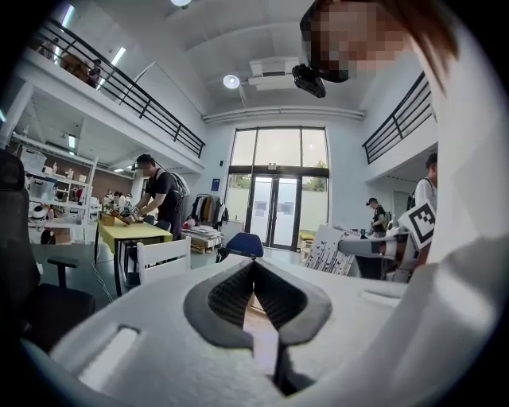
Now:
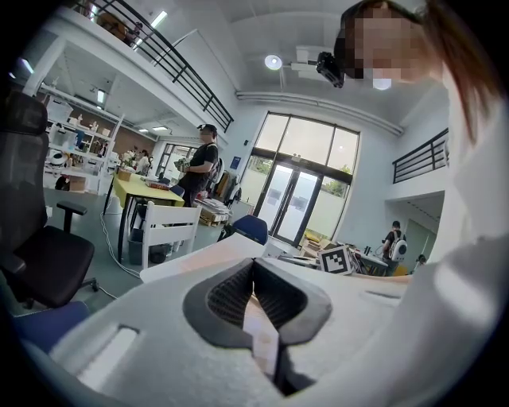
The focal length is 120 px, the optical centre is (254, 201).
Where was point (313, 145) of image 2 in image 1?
[285, 150]
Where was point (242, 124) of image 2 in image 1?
[214, 146]
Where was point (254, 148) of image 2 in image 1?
[230, 166]
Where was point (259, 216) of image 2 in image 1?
[251, 231]
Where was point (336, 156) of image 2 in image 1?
[308, 155]
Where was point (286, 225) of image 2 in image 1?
[280, 232]
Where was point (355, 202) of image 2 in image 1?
[338, 192]
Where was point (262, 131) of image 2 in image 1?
[234, 149]
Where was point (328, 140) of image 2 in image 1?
[298, 142]
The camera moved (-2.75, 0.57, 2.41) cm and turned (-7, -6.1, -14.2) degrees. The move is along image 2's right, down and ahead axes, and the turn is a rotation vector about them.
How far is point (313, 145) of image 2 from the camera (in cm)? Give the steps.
Same point in image 1: (285, 150)
Lens distortion: too large to triangulate
Depth ≈ 363.4 cm
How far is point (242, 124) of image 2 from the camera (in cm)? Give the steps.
Same point in image 1: (214, 146)
Lens distortion: too large to triangulate
Depth ≈ 423.4 cm
